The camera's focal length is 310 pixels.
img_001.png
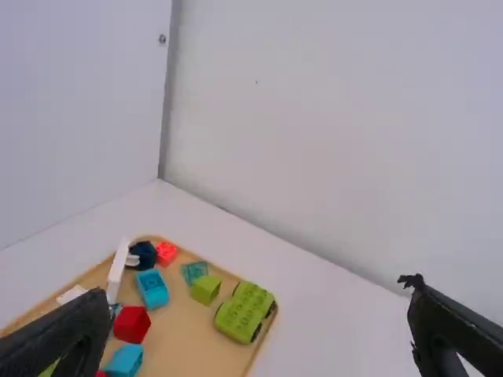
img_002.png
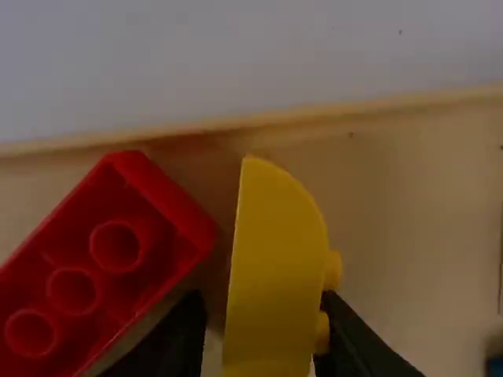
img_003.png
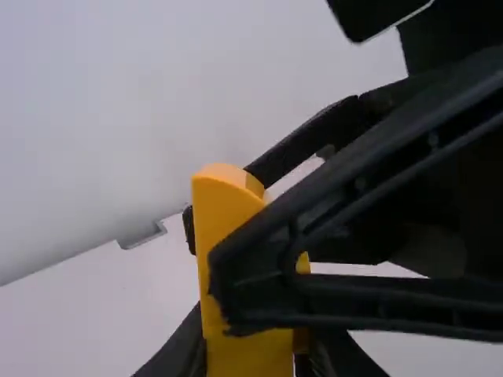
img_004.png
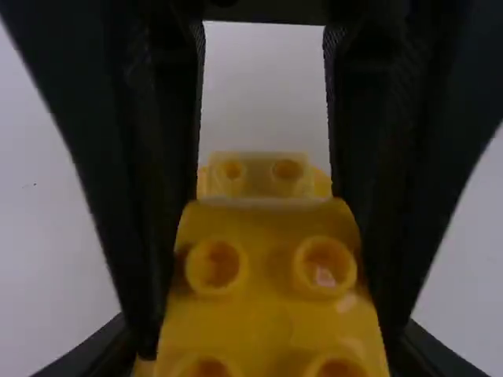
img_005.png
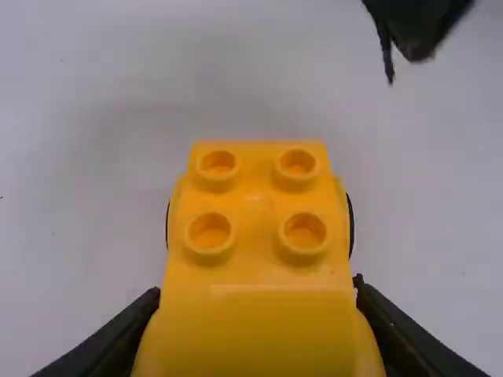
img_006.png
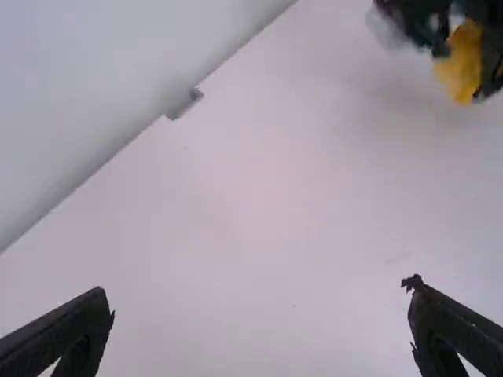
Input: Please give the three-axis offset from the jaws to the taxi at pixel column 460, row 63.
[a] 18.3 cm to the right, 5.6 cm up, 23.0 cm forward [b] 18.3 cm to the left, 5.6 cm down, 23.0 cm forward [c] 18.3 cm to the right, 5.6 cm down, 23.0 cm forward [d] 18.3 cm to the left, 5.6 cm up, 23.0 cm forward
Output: [a] 18.3 cm to the right, 5.6 cm up, 23.0 cm forward
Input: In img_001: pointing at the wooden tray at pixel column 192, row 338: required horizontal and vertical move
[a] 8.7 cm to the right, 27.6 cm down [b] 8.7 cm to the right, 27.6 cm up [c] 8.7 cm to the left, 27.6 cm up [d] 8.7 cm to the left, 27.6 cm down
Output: [d] 8.7 cm to the left, 27.6 cm down
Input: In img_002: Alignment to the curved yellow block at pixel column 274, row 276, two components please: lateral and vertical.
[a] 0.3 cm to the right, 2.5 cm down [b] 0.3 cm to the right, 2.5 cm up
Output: [b] 0.3 cm to the right, 2.5 cm up
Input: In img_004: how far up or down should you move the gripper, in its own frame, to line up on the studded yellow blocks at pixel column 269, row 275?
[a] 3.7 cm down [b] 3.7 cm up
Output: [b] 3.7 cm up
